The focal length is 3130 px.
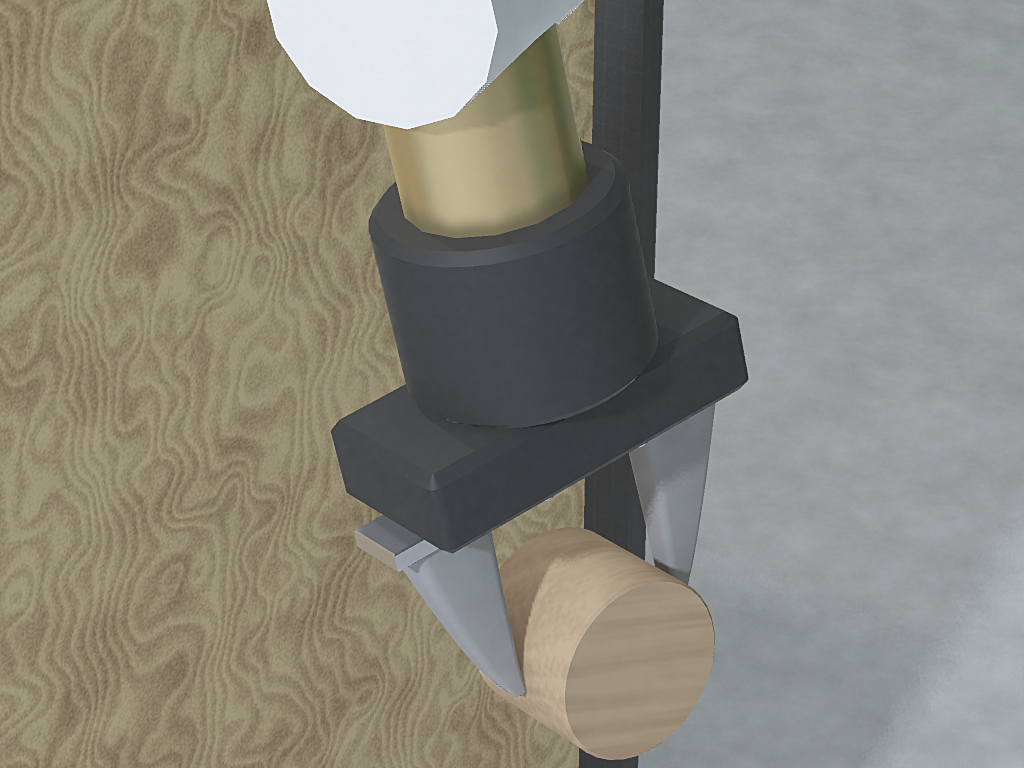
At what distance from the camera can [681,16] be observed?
3286 mm

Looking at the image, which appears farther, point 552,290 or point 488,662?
point 488,662

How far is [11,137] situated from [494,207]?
12.59 inches

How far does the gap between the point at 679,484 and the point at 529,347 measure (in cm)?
10.2

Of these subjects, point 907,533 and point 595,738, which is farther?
point 907,533

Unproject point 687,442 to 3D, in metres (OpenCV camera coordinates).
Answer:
(0.051, 0.017, 0.911)

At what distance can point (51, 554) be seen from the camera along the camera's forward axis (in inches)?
46.68

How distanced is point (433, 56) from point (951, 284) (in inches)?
80.90

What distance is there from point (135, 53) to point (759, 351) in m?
1.604

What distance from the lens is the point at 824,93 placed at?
3.131 meters

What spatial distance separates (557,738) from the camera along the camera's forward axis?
5.230ft

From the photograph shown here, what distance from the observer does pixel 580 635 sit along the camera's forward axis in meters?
0.890

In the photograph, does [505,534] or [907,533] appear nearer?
[505,534]

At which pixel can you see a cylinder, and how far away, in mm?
(604, 642), 896 mm

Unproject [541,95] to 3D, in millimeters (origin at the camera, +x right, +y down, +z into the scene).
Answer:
(8, -75, 817)

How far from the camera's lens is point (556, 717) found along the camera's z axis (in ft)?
2.954

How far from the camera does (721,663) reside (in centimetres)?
231.2

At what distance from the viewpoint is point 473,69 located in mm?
784
